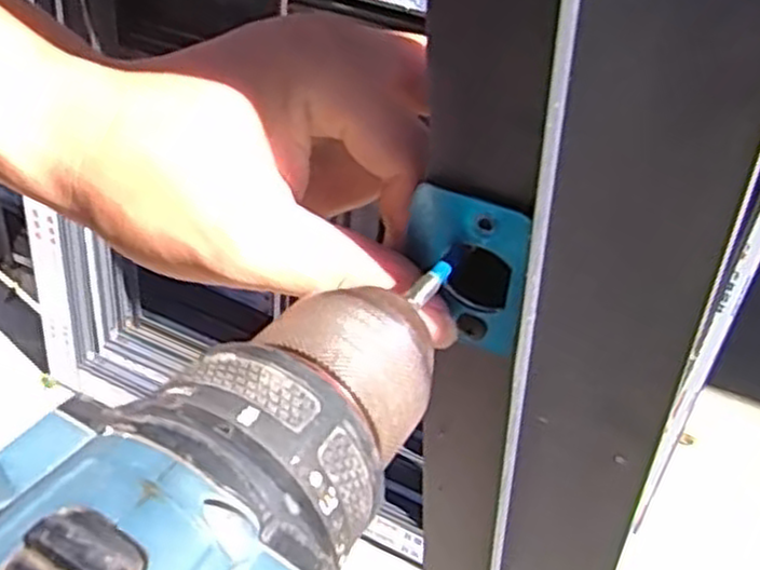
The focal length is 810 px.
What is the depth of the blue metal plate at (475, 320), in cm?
23.1
